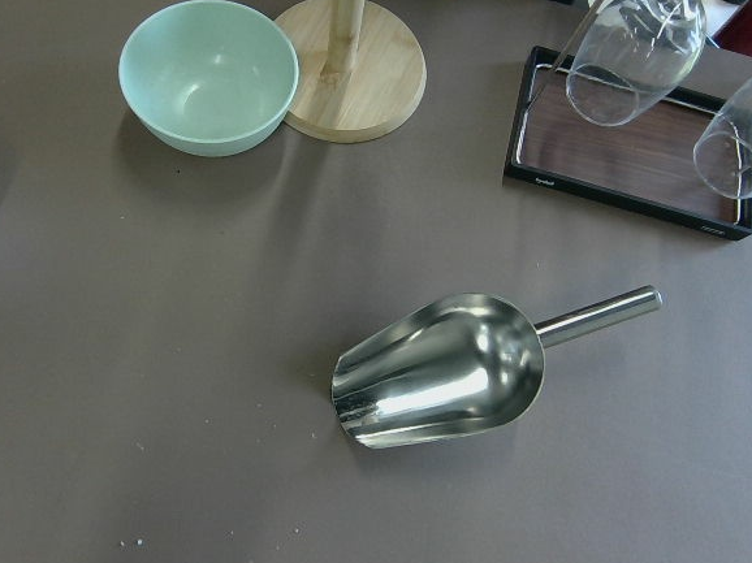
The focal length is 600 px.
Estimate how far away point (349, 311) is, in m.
0.46
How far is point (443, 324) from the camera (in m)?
0.43
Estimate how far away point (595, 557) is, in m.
0.41
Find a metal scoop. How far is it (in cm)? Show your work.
Position in the image: (456, 371)
Opposite edges: (335, 404), (661, 304)
Span in the image = √((661 - 335)² + (404 - 304)²) = 341 px
True span ≈ 23.9 cm
Depth = focal length × true span / span in the image = 600 × 23.9 / 341 = 42.1 cm
